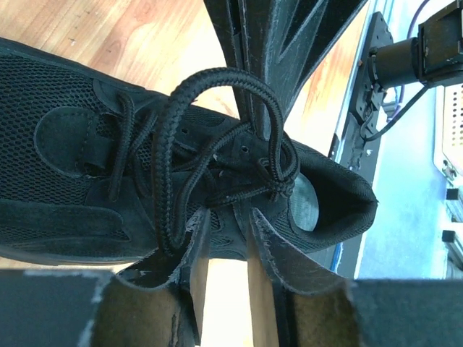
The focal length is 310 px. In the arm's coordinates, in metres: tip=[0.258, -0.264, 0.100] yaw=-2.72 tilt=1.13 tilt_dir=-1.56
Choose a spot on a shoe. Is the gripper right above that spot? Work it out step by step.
Shoe: pixel (43, 151)
Where the gripper would land: (220, 212)
Gap right in the image ≈ -0.075 m
Gap up in the image ≈ 0.023 m
Image right, in the arm's axes = (cos(yaw), sin(yaw)) = (cos(-2.72), sin(-2.72)) = (-0.912, -0.409)
Image up, in the arm's axes = (-sin(yaw), cos(yaw)) = (0.409, -0.912)
Move = gap right × image right + gap up × image up = -0.075 × (-0.912, -0.409) + 0.023 × (0.409, -0.912) = (0.078, 0.010) m
Goal = tip + move = (0.258, -0.264) + (0.078, 0.010) = (0.336, -0.254) m
Length of the move = √(0.078² + 0.010²) = 0.079 m
Lined up (within 0.02 m)? 0.079 ≥ 0.02, so no
